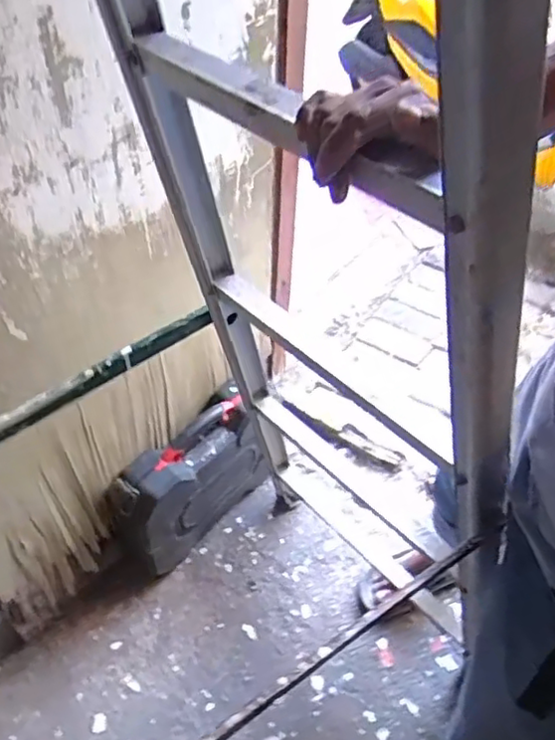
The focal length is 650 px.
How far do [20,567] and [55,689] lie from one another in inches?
12.14

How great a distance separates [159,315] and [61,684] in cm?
74.5

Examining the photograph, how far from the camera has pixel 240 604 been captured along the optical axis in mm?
1324

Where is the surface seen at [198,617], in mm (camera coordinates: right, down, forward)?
(-161, 503, 1302)

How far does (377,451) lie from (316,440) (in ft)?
0.49

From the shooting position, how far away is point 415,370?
1887 mm

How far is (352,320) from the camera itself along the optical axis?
6.838ft

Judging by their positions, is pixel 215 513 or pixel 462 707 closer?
pixel 462 707

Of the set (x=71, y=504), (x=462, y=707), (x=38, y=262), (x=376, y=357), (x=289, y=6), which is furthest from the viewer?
(x=376, y=357)

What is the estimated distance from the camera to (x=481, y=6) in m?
0.28

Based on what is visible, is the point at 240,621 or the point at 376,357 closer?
the point at 240,621

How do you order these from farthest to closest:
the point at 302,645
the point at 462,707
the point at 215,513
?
the point at 215,513
the point at 302,645
the point at 462,707

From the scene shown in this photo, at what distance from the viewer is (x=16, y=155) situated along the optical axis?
2.309ft

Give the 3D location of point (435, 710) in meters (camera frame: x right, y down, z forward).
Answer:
(0.293, 0.634, 1.195)

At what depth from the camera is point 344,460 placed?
5.122ft

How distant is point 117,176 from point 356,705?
101.6cm

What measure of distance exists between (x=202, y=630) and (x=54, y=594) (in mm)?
299

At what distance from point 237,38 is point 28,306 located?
0.46 meters

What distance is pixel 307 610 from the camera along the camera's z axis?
51.45 inches

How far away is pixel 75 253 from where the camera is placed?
847mm

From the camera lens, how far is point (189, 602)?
52.13 inches

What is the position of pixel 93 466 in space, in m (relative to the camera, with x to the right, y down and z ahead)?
(-0.320, 0.169, 1.119)
